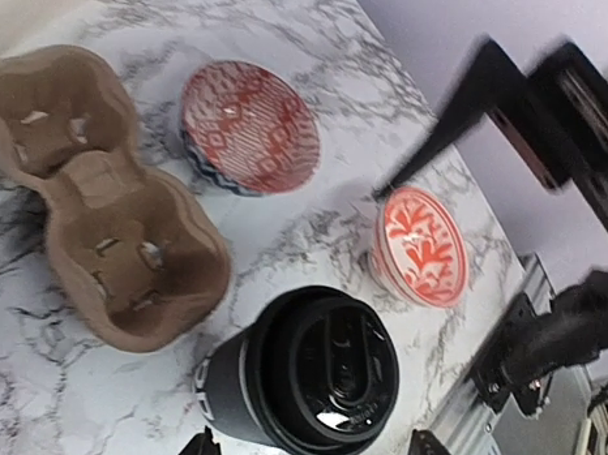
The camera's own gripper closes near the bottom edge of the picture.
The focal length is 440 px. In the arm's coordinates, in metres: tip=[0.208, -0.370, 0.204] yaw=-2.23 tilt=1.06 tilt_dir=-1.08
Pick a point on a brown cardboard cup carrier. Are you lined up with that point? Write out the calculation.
Brown cardboard cup carrier: pixel (137, 252)
Spot straight below the gripper: (127, 437)
Gap right in the image ≈ -0.007 m (as if seen from straight overhead; perspective puts the point's pixel right of the landing spot)
Gap up in the image ≈ 0.122 m
Image right, in the arm's axes = (cos(yaw), sin(yaw)) = (cos(-2.23), sin(-2.23)) = (-0.612, -0.790)
Image up, in the arm's axes = (-sin(yaw), cos(yaw)) = (0.790, -0.612)
Move = gap right × image right + gap up × image up = -0.007 × (-0.612, -0.790) + 0.122 × (0.790, -0.612) = (0.101, -0.069) m
Goal = tip + move = (0.208, -0.370) + (0.101, -0.069) = (0.309, -0.439) m
Length of the move = √(0.101² + (-0.069)²) = 0.122 m
Lined up (within 0.02 m)? 0.122 ≥ 0.02, so no
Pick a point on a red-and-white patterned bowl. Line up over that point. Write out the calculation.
Red-and-white patterned bowl: pixel (251, 137)
Spot straight below the gripper: (127, 437)
Gap right in the image ≈ 0.067 m
Gap up in the image ≈ 0.244 m
Image right, in the arm's axes = (cos(yaw), sin(yaw)) = (cos(-2.23), sin(-2.23)) = (-0.612, -0.790)
Image up, in the arm's axes = (-sin(yaw), cos(yaw)) = (0.790, -0.612)
Move = gap right × image right + gap up × image up = 0.067 × (-0.612, -0.790) + 0.244 × (0.790, -0.612) = (0.152, -0.202) m
Goal = tip + move = (0.208, -0.370) + (0.152, -0.202) = (0.360, -0.572) m
Length of the move = √(0.152² + (-0.202)²) = 0.253 m
Already lined up (within 0.02 m)? 0.253 ≥ 0.02, so no
